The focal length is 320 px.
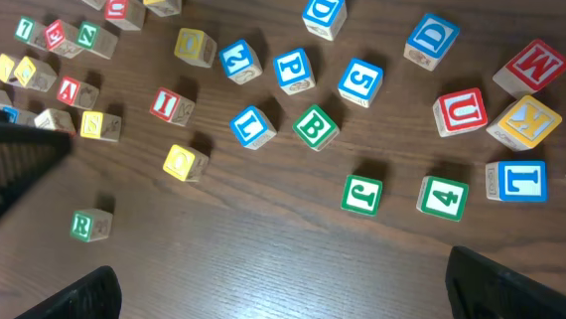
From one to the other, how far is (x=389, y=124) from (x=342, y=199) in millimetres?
85

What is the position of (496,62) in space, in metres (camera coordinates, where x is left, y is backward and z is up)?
(-0.184, -0.283, 0.084)

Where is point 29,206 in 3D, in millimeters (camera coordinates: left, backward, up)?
(346, -422, -64)

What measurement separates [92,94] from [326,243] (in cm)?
33.3

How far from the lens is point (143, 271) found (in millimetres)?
365

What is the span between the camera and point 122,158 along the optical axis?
384 mm

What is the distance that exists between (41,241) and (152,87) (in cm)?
25.8

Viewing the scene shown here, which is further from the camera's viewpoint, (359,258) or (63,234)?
(63,234)

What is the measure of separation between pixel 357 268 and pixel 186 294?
18.9cm

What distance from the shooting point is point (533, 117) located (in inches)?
9.70

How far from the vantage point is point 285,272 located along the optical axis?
1.049 feet

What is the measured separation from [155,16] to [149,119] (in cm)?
12.6

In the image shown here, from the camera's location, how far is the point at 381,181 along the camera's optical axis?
301 millimetres

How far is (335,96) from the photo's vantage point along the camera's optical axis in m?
0.319

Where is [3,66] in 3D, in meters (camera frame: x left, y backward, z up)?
(0.370, -0.411, 0.123)

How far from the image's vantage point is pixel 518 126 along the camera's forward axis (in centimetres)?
24.8

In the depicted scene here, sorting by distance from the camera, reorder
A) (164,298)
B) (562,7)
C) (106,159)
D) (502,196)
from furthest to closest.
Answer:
(106,159) → (164,298) → (562,7) → (502,196)

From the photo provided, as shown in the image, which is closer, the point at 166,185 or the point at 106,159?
the point at 166,185

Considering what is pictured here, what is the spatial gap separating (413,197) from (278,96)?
0.163 metres

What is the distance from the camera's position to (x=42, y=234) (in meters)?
0.412

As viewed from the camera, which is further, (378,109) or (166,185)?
(166,185)

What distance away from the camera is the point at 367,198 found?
0.275 meters

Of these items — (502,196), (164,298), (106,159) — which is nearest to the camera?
(502,196)
